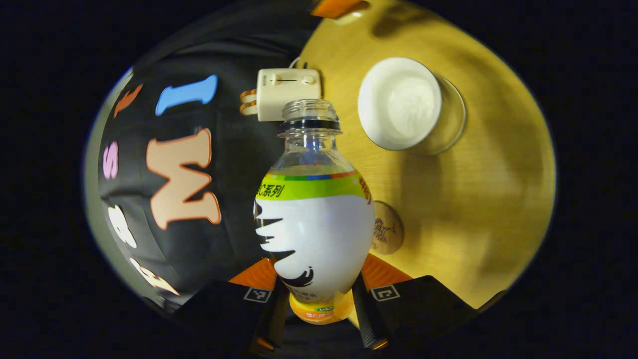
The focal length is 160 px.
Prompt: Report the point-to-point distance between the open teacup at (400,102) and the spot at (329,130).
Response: 127 millimeters

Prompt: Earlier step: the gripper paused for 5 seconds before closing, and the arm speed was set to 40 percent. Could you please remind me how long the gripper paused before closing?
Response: The gripper paused for 5 seconds before closing.

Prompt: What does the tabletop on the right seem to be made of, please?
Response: Wood, or a wood-look surface.

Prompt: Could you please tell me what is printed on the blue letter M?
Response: The letter M is orange-pink, not blue.

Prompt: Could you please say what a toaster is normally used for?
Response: Toasting slices of bread.

